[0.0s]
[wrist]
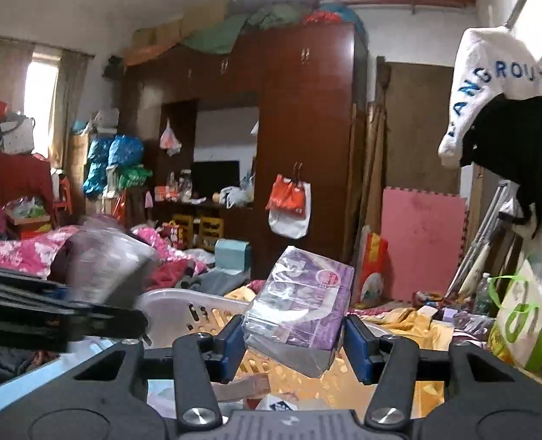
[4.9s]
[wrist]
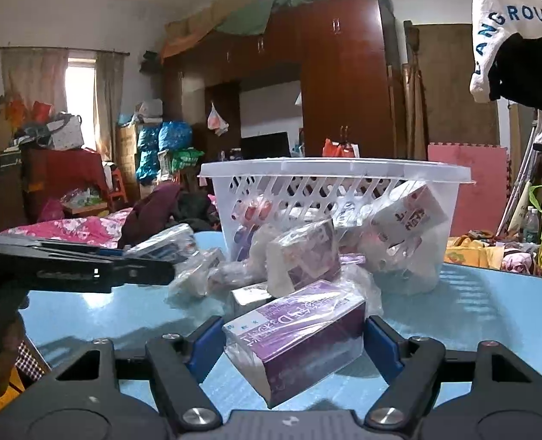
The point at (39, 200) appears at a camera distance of 2.45 m.
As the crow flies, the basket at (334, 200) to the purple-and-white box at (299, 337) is 0.20 m.
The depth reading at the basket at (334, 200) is 0.29 m.
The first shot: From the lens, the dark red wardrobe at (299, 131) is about 2.42 m away.
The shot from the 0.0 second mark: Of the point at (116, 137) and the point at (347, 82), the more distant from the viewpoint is the point at (116, 137).
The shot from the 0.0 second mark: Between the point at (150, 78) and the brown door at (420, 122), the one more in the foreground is the brown door at (420, 122).
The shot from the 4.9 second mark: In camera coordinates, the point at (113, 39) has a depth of 3.24 m.
